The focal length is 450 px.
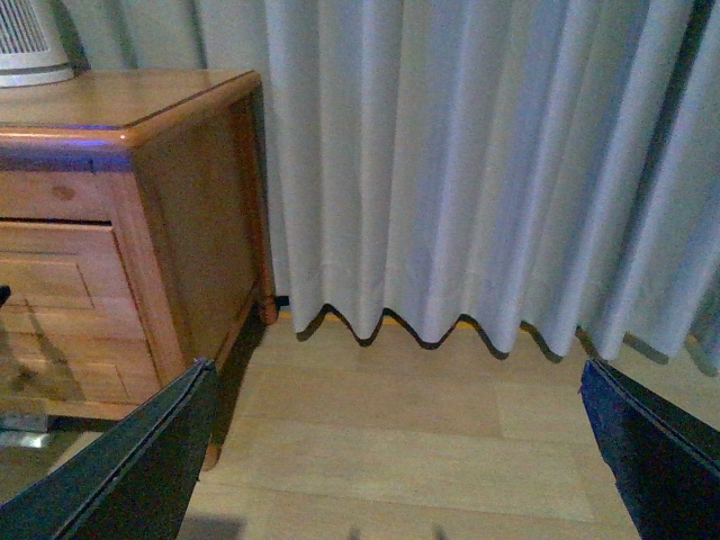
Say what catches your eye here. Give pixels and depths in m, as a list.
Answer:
- wood floor (384, 440): 0.733 m

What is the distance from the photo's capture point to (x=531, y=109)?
2.250ft

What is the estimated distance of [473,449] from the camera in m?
0.72

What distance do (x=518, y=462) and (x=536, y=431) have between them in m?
0.08

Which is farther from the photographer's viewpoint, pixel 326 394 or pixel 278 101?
pixel 326 394

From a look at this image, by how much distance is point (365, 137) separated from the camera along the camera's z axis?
715 millimetres

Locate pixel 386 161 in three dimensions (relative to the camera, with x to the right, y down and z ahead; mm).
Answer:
(43, -188, 737)

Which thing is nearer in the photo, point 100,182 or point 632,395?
point 632,395

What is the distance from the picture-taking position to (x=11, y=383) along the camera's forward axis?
1.942 ft

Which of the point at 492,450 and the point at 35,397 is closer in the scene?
the point at 35,397

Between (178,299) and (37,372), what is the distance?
236 millimetres

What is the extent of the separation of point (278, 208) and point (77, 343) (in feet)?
1.34

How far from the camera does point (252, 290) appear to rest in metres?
0.83

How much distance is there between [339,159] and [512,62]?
0.998 feet

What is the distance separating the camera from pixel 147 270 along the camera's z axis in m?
0.48

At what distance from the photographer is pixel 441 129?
71.3 cm

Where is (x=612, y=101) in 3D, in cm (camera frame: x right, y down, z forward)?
(37.8, -26.0, 66.5)

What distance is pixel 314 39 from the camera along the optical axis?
0.66m
